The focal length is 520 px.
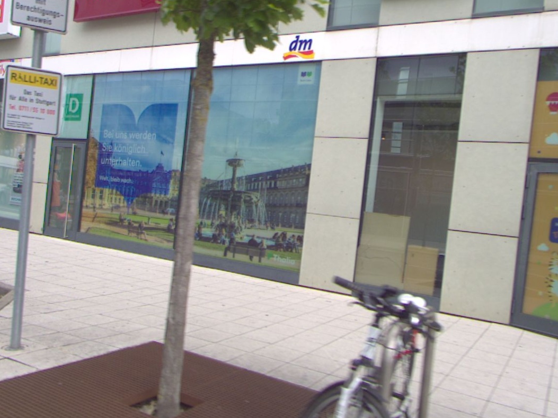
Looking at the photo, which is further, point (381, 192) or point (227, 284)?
point (381, 192)

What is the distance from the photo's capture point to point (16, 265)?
27.9ft

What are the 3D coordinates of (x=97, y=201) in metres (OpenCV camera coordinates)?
(-4.01, -0.16, 11.48)

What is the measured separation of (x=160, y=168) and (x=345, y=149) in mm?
4084

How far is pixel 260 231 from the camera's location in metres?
9.30

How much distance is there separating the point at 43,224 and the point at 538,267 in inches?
412

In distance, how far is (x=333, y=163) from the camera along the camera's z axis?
852 cm

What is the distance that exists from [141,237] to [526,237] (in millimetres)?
7135

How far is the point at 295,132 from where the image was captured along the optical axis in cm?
897

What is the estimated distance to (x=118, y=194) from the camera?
11.1m

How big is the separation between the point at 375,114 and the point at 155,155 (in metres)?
4.68

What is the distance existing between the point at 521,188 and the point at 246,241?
4552 mm

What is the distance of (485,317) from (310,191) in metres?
3.23

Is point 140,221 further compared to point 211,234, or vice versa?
point 140,221

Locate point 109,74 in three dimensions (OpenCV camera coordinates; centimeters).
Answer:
(-372, -283, 1145)

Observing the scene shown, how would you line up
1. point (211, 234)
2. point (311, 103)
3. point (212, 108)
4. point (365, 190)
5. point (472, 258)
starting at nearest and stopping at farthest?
1. point (212, 108)
2. point (472, 258)
3. point (365, 190)
4. point (311, 103)
5. point (211, 234)

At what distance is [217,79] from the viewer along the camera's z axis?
3447mm

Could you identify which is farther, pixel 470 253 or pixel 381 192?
pixel 381 192

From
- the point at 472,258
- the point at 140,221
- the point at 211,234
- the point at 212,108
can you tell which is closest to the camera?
the point at 212,108

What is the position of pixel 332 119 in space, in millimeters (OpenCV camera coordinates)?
(867, -1408, 8563)

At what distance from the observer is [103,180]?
11357 millimetres

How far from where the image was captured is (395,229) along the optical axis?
8109mm

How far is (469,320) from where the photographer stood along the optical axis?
729 cm
